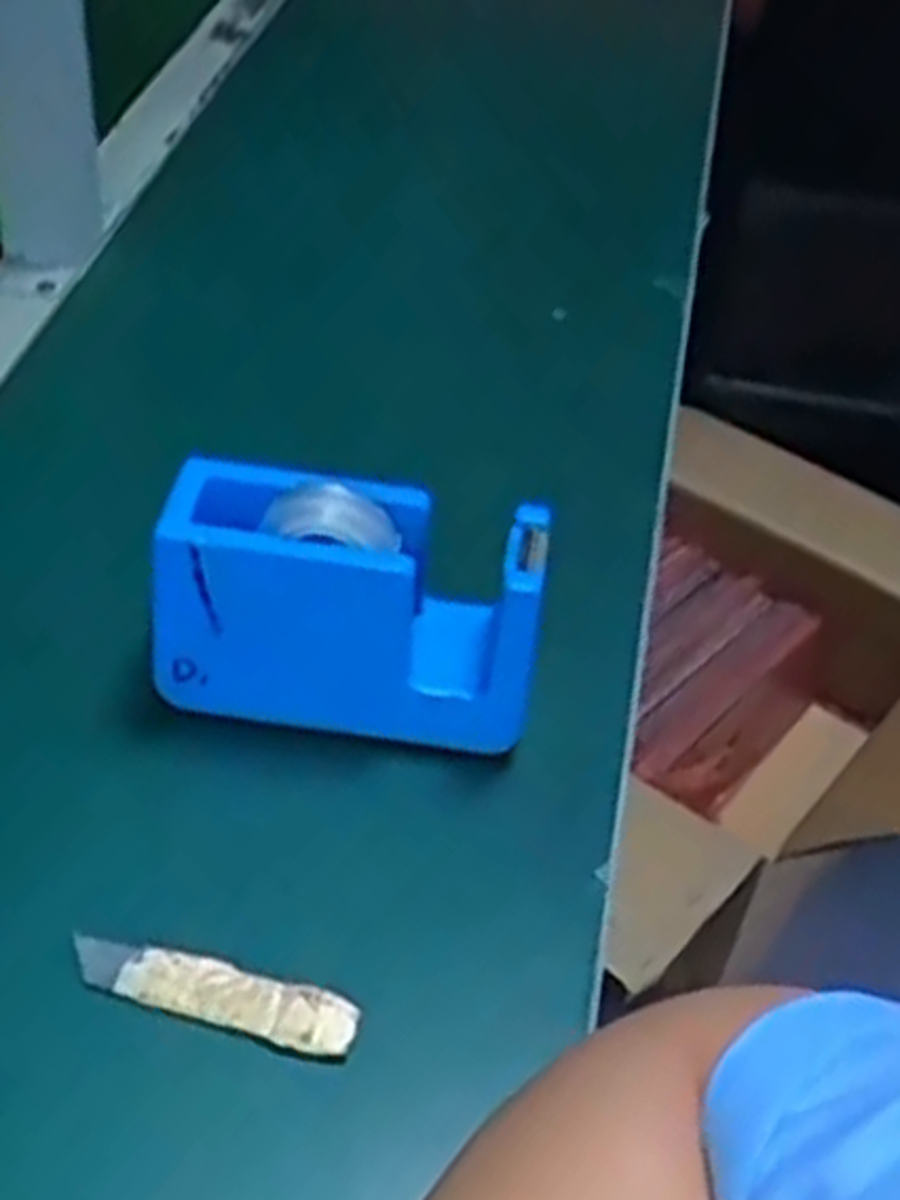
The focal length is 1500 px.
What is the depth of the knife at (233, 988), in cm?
44.7
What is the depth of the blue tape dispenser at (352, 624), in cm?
51.6
